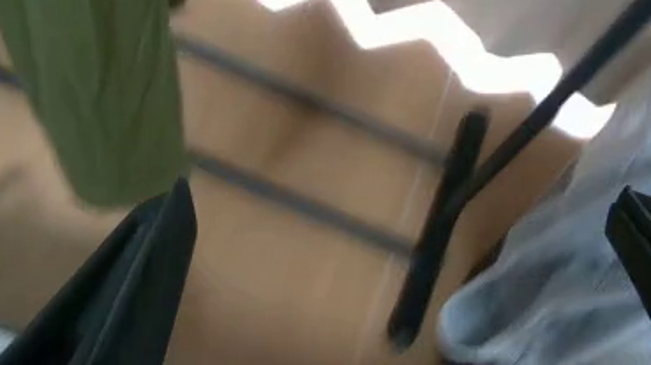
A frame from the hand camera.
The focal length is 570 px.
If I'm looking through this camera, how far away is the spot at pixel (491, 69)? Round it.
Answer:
84 cm
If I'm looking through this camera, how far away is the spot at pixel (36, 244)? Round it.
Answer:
68 cm
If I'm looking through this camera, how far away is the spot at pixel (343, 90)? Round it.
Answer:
80 cm
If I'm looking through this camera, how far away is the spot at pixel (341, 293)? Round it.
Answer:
73 cm
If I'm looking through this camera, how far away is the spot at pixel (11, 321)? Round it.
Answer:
66 cm
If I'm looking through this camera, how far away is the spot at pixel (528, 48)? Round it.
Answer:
83 cm
